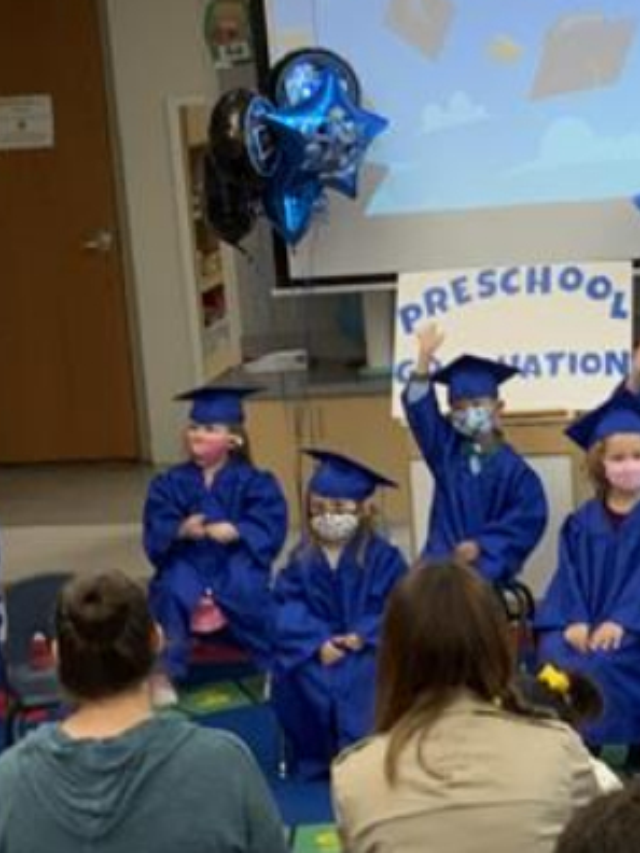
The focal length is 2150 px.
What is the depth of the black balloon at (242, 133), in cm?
762.1
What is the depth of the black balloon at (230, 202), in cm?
777.0
